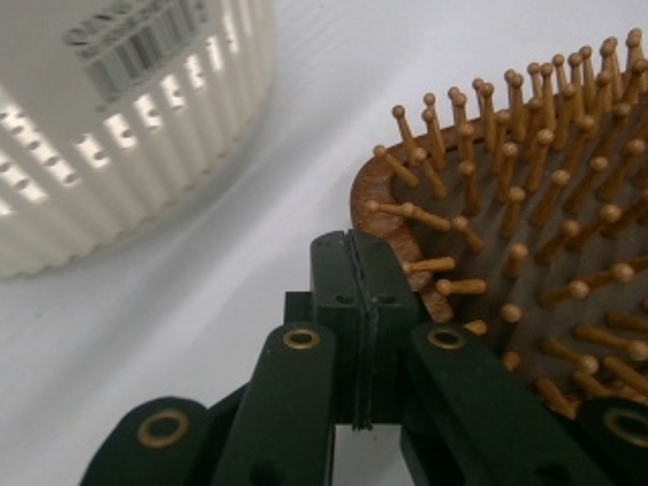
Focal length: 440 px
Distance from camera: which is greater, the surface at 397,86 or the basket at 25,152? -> The surface at 397,86
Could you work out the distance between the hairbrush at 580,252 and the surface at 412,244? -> Approx. 3.6 cm
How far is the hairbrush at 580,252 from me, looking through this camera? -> Approx. 9.8 cm
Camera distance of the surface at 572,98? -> Approx. 10.6 cm
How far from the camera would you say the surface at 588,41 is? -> Approx. 16.1 cm
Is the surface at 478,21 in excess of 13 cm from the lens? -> Yes
